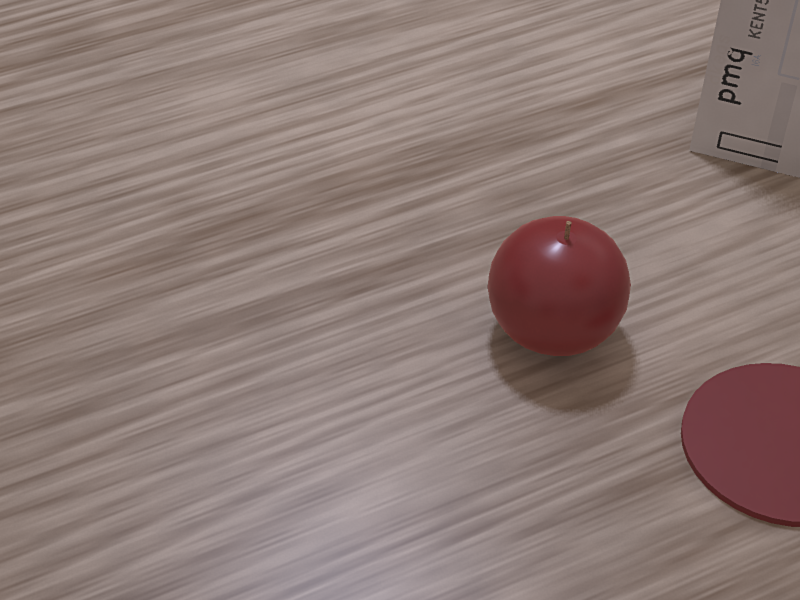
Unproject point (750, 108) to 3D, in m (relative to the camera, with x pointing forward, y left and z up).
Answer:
(1.033, -0.195, 0.107)

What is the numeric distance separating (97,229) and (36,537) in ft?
0.68

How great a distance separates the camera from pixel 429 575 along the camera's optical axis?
84.3cm

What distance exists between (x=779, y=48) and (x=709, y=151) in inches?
3.31

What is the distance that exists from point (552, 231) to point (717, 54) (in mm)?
173

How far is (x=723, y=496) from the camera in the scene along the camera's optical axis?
2.890 ft

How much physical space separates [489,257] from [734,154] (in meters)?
0.17

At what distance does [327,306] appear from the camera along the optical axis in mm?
962

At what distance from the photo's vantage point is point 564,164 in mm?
1053

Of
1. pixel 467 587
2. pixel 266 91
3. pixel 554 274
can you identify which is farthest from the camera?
pixel 266 91

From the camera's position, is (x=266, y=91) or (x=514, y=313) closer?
(x=514, y=313)

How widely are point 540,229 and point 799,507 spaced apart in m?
0.18

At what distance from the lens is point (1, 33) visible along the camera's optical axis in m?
1.11

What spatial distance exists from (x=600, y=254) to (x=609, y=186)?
0.458 feet

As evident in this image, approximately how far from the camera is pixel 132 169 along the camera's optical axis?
1.03 meters

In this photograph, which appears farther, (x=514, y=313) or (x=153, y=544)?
(x=514, y=313)

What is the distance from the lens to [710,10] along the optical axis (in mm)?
1166

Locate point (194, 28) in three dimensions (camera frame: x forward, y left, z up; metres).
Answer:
(1.125, 0.125, 0.165)

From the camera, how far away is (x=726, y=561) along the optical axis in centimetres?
85.8

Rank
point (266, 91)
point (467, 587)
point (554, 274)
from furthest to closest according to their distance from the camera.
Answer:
point (266, 91) > point (554, 274) > point (467, 587)

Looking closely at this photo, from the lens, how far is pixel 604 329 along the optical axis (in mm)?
916

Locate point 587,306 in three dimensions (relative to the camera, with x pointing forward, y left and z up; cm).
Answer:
(90.2, -9.1, -0.3)
